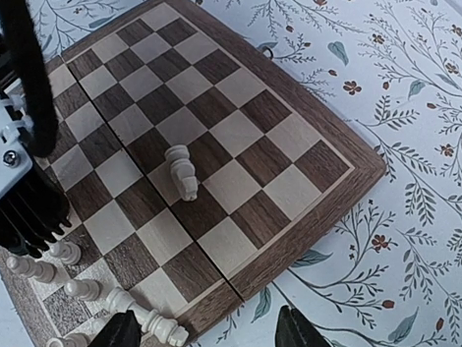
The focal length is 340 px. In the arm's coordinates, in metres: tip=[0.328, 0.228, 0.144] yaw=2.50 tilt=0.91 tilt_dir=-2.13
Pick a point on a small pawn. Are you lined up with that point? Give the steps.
Small pawn: pixel (40, 270)
Spot straight below the gripper: (223, 318)
Gap right in the image ≈ -0.124 m
Gap up in the image ≈ 0.027 m
Image right, in the arm's axes = (cos(yaw), sin(yaw)) = (cos(2.50), sin(2.50)) = (-0.801, 0.598)
Image up, in the arm's axes = (-sin(yaw), cos(yaw)) = (-0.598, -0.801)
Move = gap right × image right + gap up × image up = -0.124 × (-0.801, 0.598) + 0.027 × (-0.598, -0.801) = (0.083, -0.096) m
New position = tip + move = (0.328, 0.228) + (0.083, -0.096) = (0.411, 0.132) m
Distance to move = √(0.083² + (-0.096)²) = 0.127 m
Lined up (within 0.02 m)? 0.127 ≥ 0.02, so no
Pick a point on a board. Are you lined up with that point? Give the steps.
Board: pixel (163, 78)
Spot straight below the gripper: (223, 318)
Gap right in the image ≈ -0.043 m
Gap up in the image ≈ 0.190 m
Image right, in the arm's axes = (cos(yaw), sin(yaw)) = (cos(2.50), sin(2.50)) = (-0.801, 0.598)
Image up, in the arm's axes = (-sin(yaw), cos(yaw)) = (-0.598, -0.801)
Move = gap right × image right + gap up × image up = -0.043 × (-0.801, 0.598) + 0.190 × (-0.598, -0.801) = (-0.079, -0.178) m
New position = tip + move = (0.328, 0.228) + (-0.079, -0.178) = (0.249, 0.050) m
Distance to move = √((-0.079)² + (-0.178)²) = 0.195 m
Lined up (within 0.02 m)? 0.195 ≥ 0.02, so no
